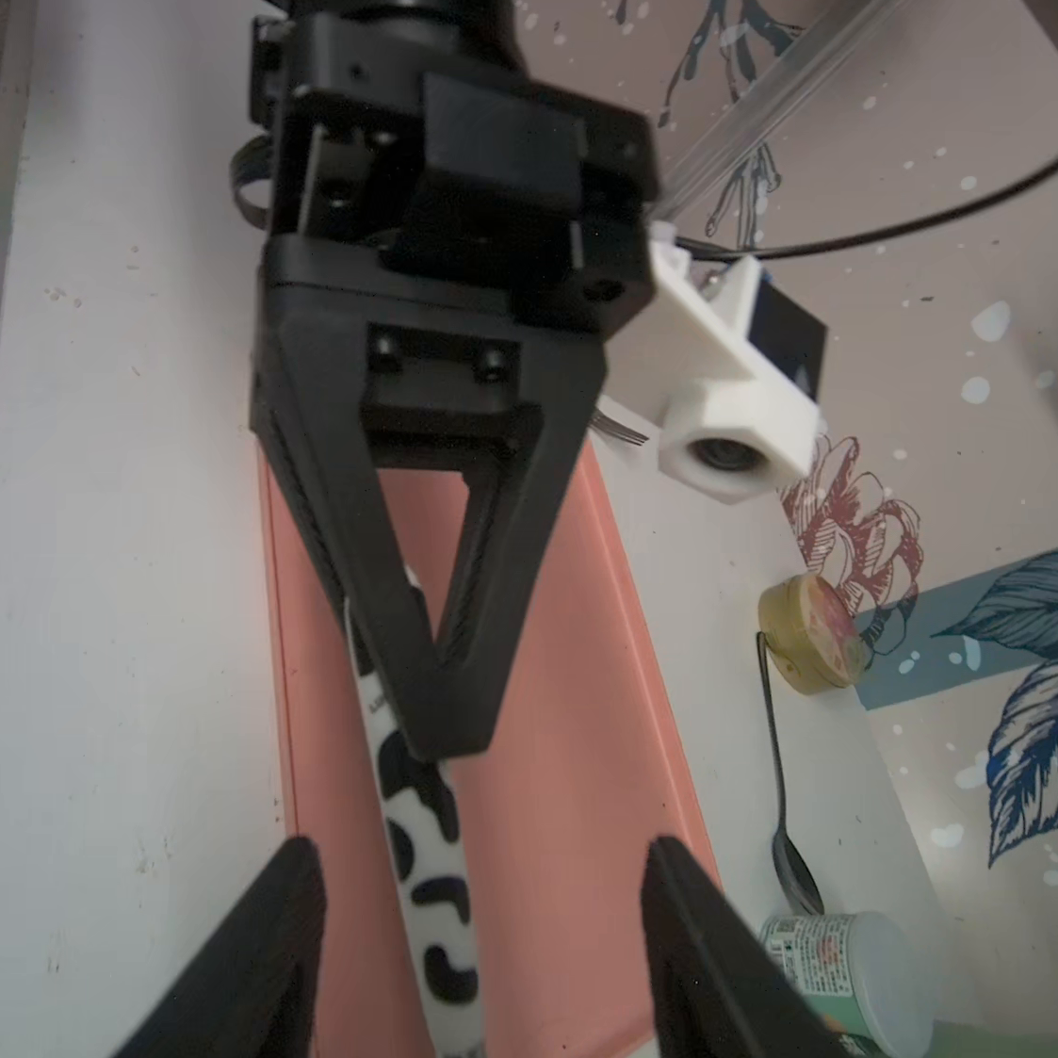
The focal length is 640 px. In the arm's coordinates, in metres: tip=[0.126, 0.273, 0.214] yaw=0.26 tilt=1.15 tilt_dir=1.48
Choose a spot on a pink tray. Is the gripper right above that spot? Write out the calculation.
Pink tray: pixel (576, 788)
Going straight down, the gripper lands at: (419, 880)
Error right in the image: about 0.218 m
Error up in the image: about 0.065 m
Image right, in the arm's axes = (cos(yaw), sin(yaw)) = (cos(0.26), sin(0.26)) = (0.966, 0.257)
Image up, in the arm's axes = (-sin(yaw), cos(yaw)) = (-0.257, 0.966)
Move = error right * image right + error up * image up = 0.218 * (0.966, 0.257) + 0.065 * (-0.257, 0.966) = (0.194, 0.119) m
Target = tip + move = (0.126, 0.273) + (0.194, 0.119) = (0.320, 0.392) m
Length of the move = sqrt(0.194^2 + 0.119^2) = 0.228 m
Lined up (within 0.02 m)? 0.228 >= 0.02, so no
